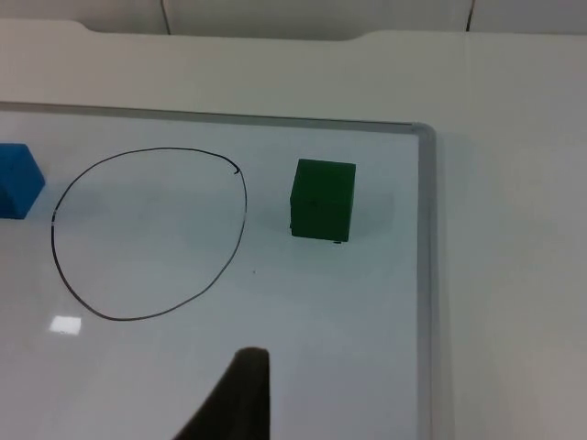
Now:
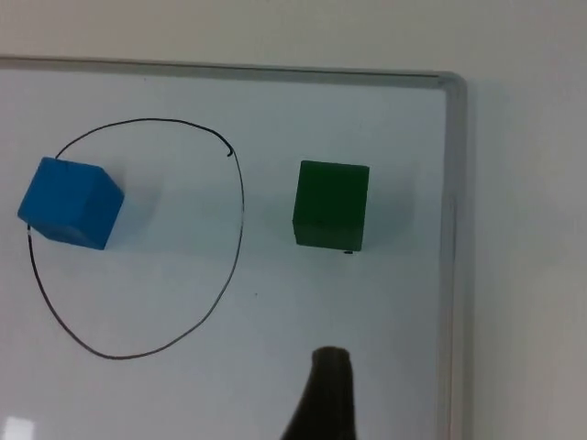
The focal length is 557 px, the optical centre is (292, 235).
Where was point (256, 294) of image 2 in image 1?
[253, 272]
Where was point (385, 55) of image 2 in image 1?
[368, 113]
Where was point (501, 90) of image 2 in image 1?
[463, 137]
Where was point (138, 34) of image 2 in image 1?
[166, 94]
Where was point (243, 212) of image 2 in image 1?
[245, 212]
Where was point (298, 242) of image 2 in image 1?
[293, 234]
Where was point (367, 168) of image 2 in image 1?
[354, 165]
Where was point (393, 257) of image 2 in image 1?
[376, 247]
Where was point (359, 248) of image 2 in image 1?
[346, 239]
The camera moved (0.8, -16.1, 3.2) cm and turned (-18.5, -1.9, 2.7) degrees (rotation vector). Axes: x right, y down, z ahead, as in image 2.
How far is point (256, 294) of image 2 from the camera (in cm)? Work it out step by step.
Same point in image 1: (253, 272)
Lens distortion: small
Corrected for the turn = (253, 272) rotated by (18.5, 1.9, -2.7) degrees = (268, 90)
Parallax in y = 90 - 294 = -204 px
Pixels from centre = 90 - 235 = -145 px
Depth = (focal length × move down - pixels from centre × move ahead) / parallax = (557 × (-16.1) - (-145) × 3.2) / (-204) = (-8967.7 - (-464)) / (-204) = -8503.7 / (-204) = 41.7 cm
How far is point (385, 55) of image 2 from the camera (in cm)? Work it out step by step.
Same point in image 1: (368, 113)
Lens distortion: small
Corrected for the turn = (368, 113) rotated by (18.5, 1.9, -2.7) degrees = (388, -104)
Parallax in y = -104 - 55 = -159 px
Pixels from centre = -104 - 235 = -339 px
Depth = (focal length × move down - pixels from centre × move ahead) / parallax = (557 × (-16.1) - (-339) × 3.2) / (-159) = (-8967.7 - (-1084.8)) / (-159) = -7882.9 / (-159) = 49.6 cm
